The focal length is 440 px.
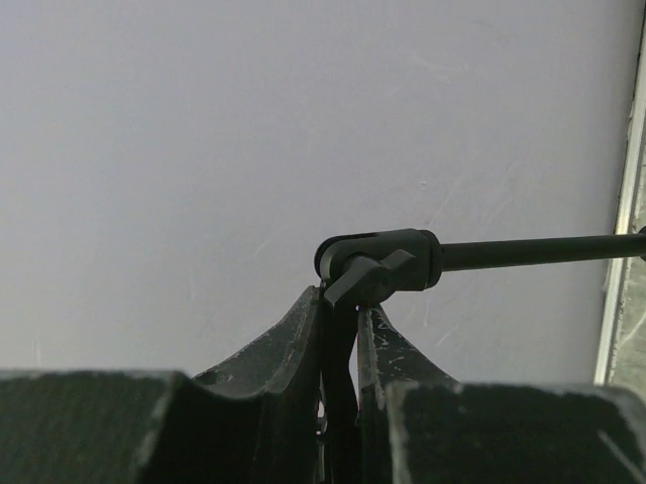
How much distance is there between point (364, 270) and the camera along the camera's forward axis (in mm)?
130

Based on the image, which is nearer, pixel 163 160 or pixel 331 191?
pixel 163 160

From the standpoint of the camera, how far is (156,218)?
26.6 cm

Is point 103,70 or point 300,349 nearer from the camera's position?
point 300,349

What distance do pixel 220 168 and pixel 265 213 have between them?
40mm

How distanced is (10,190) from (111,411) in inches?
10.01

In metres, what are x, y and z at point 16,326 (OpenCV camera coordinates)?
(-0.164, 0.046, 0.248)

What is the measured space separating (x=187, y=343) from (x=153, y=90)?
15.3cm

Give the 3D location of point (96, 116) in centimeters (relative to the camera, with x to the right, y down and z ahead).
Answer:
(-12.3, -6.8, 24.8)

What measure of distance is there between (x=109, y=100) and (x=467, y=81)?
0.822 feet

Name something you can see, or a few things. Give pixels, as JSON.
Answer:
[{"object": "tripod stand", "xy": [541, 247]}]

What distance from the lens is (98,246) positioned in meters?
0.26

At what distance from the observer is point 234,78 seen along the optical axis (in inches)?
10.68

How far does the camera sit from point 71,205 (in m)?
0.25

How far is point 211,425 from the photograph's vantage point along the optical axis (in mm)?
44

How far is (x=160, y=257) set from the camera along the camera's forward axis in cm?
27.0

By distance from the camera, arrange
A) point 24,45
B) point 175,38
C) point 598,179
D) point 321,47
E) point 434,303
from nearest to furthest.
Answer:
1. point 24,45
2. point 175,38
3. point 321,47
4. point 434,303
5. point 598,179

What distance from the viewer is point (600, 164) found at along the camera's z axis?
400mm
